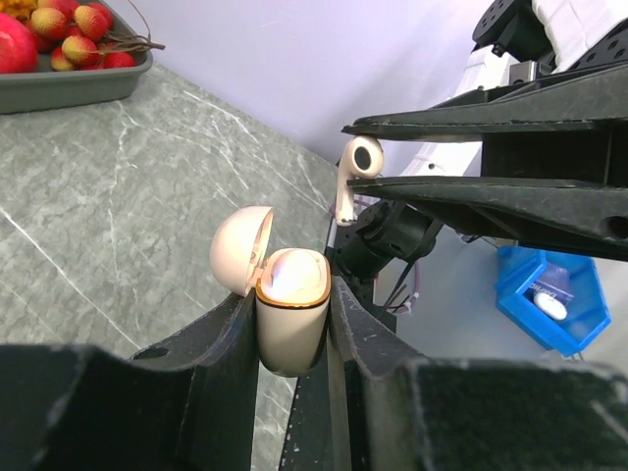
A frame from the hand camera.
Q1. the depth at point (429, 49)? (in inches)
A1. 24.4 inches

Q2. Estimate depth: point (260, 330). (in inches)
A2. 4.5 inches

Q3. Nearer to camera: point (439, 416), or point (582, 38)?
A3. point (439, 416)

Q4. what depth is point (106, 139) at
(in inches)
A4. 19.4 inches

